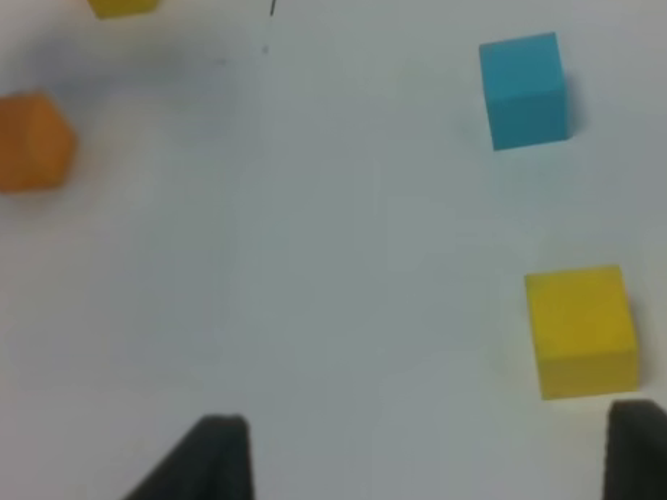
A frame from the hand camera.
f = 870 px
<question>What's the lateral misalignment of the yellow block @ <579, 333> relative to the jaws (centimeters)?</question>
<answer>My estimate is 7 cm right.</answer>
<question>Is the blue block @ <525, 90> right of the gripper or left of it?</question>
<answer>Right!</answer>
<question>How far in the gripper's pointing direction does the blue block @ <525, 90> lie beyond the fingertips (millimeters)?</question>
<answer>Roughly 326 mm.</answer>
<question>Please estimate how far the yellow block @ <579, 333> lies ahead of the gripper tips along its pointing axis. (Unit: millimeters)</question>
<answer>213 mm.</answer>
